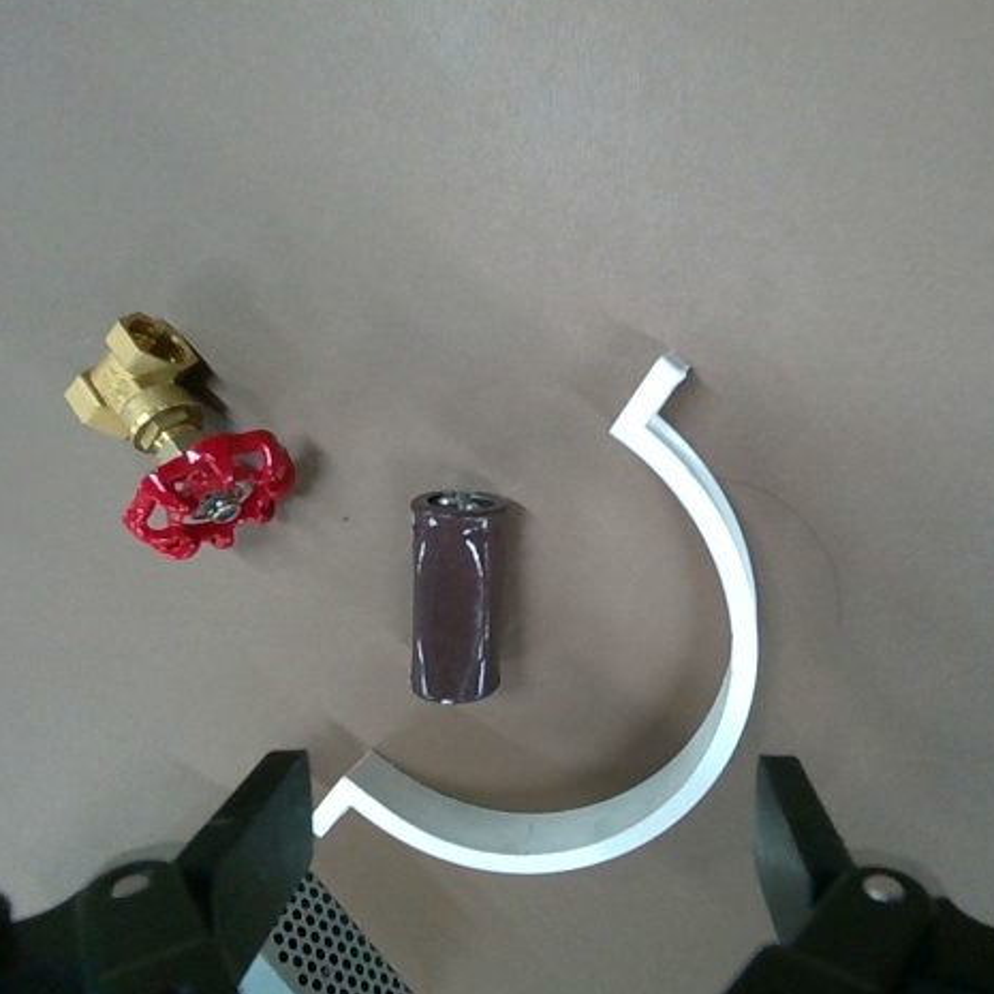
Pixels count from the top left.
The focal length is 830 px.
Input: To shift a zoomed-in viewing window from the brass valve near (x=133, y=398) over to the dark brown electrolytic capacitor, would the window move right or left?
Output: right
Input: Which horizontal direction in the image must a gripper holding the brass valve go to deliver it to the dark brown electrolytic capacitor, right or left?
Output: right
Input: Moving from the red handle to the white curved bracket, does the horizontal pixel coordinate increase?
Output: yes
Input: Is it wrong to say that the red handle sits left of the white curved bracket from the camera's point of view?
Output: no
